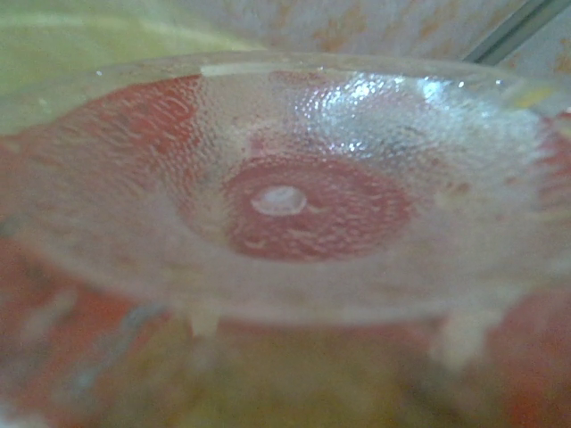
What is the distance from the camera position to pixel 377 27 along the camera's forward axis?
31.8 centimetres

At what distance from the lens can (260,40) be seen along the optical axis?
0.255 m

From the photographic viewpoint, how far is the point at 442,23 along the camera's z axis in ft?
1.231

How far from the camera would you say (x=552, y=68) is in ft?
1.525

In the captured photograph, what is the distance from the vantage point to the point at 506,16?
44.5 cm

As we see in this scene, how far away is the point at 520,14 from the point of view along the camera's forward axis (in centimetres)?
44.4

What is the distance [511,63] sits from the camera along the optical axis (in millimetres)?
497

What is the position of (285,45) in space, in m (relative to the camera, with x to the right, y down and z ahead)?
(0.003, -0.134, 0.276)

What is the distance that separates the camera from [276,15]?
0.785 ft

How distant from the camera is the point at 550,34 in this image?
0.454 metres
